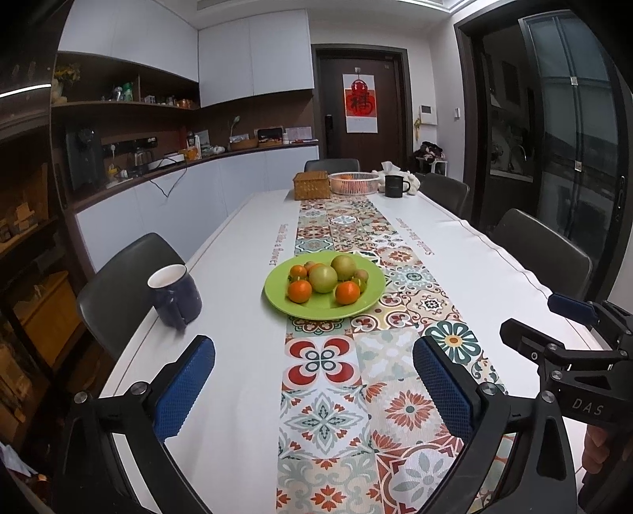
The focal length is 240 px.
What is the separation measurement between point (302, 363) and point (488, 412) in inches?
10.93

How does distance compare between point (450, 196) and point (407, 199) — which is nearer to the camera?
point (450, 196)

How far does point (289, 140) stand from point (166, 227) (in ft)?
4.779

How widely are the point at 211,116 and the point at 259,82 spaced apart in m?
0.653

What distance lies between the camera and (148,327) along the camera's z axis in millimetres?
371

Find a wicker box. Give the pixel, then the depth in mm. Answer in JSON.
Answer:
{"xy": [311, 185], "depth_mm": 1020}

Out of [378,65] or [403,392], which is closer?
[403,392]

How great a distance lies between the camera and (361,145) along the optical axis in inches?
90.55

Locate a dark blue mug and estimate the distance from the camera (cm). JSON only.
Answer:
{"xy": [174, 294], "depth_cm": 34.7}

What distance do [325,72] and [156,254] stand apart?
2445 millimetres

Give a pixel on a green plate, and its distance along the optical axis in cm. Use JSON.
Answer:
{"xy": [277, 294], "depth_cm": 42.0}

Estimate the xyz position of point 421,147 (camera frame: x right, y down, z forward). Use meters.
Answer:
(1.071, -1.201, 2.026)

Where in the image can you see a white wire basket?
(353, 184)

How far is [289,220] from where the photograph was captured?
0.819 metres

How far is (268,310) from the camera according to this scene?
41.2cm

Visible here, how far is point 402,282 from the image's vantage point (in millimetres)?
450

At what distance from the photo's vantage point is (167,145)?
1.652 meters

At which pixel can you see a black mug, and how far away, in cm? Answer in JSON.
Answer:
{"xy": [395, 186], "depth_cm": 99.4}

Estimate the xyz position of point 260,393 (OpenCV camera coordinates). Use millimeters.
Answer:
(-66, 154, 267)

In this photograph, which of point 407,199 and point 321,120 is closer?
point 407,199

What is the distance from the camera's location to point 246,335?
14.17 inches

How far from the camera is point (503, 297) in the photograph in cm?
37.4
